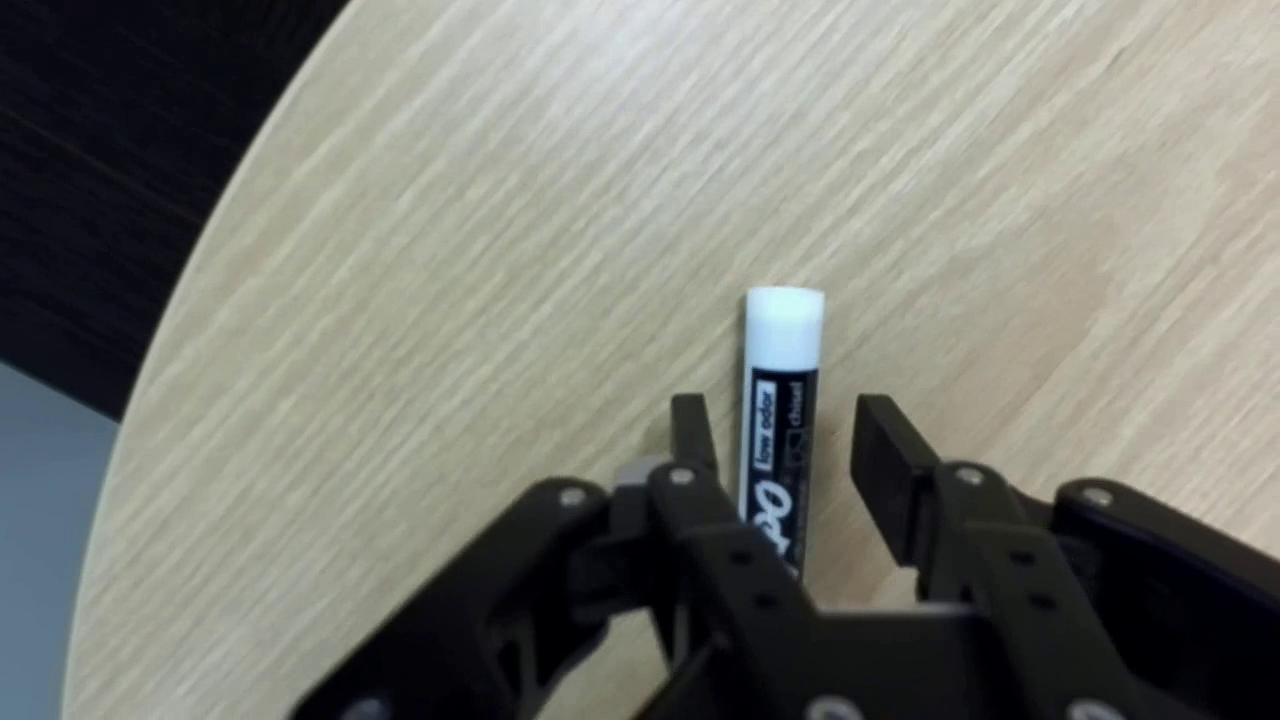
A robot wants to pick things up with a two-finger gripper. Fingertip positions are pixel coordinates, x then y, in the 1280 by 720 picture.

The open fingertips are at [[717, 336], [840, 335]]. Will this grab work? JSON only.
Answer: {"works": true}

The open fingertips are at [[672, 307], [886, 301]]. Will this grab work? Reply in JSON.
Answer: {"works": true}

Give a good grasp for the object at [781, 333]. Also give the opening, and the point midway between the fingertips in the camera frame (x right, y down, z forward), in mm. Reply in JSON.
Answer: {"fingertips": [[698, 409], [849, 409]], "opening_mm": 39, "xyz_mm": [33, 12, 186]}

